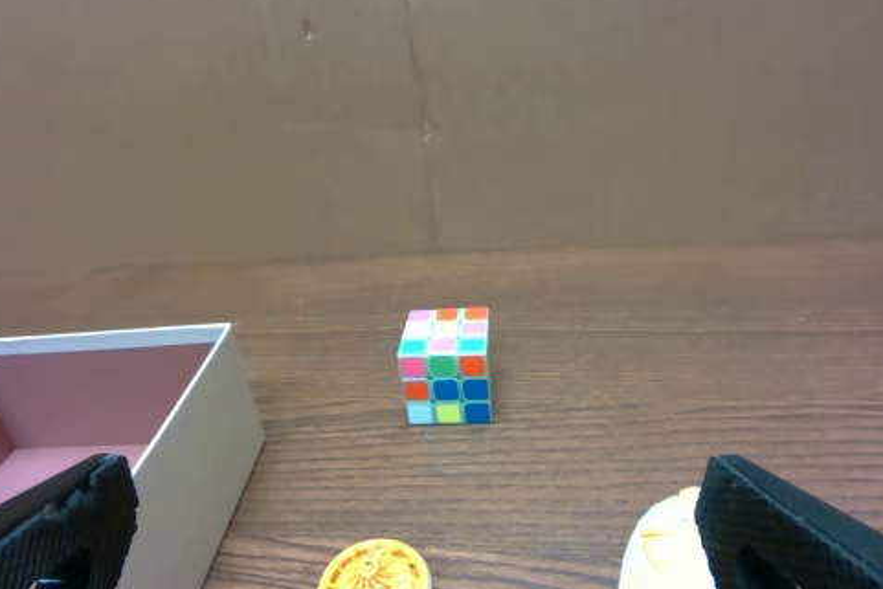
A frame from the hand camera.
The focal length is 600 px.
Someone sharing the camera's viewpoint is told to glance toward the box located at (15, 404). With 12 o'clock straight ahead, should they glance nearer 9 o'clock or 3 o'clock?
9 o'clock
Suppose the right side of the image were blacked out. Would the part of the box located at (15, 404) be hidden?
no
